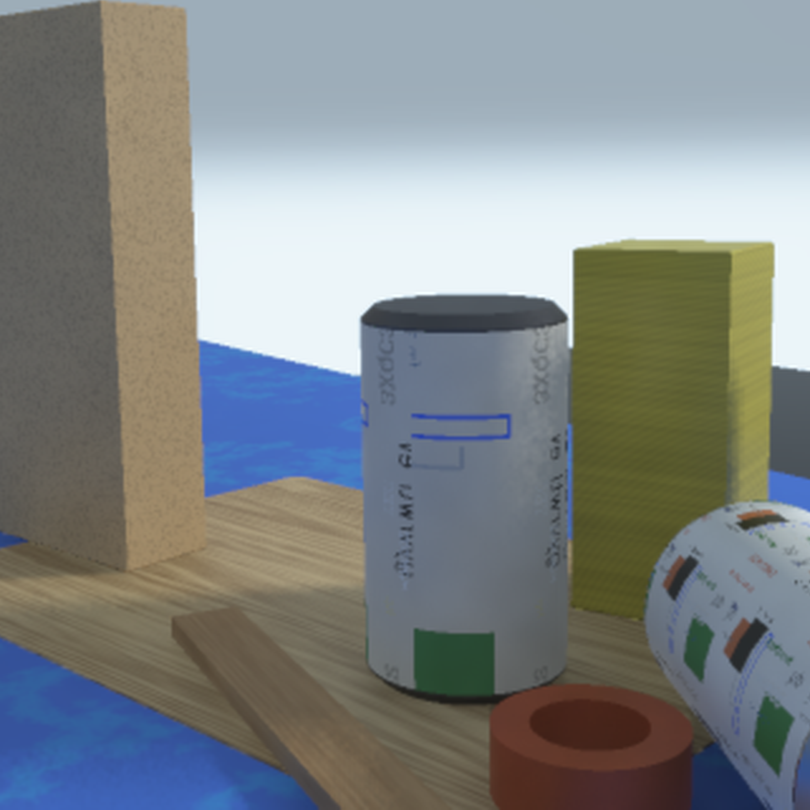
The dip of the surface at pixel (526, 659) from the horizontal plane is 90 degrees.
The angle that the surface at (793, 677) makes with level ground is 55 degrees.
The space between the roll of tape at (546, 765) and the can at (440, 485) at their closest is 3.0cm.
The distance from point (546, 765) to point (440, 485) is 9.5cm.
